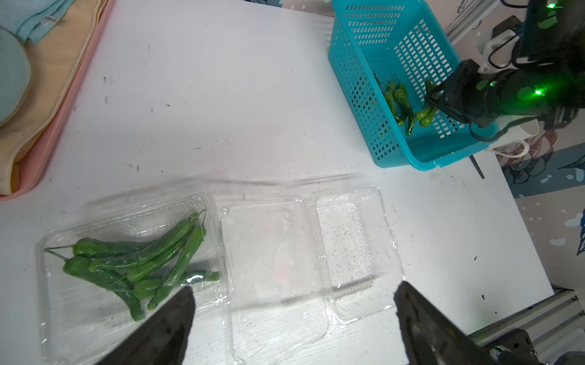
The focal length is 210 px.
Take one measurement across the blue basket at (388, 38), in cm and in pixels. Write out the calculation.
Physical span ≈ 25.0 cm
Edges: (348, 101), (456, 54)
Apparent span = sqrt((456 - 348)^2 + (101 - 54)^2) = 118 px
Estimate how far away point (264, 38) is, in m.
0.44
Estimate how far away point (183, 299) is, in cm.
8.6
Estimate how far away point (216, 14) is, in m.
0.42
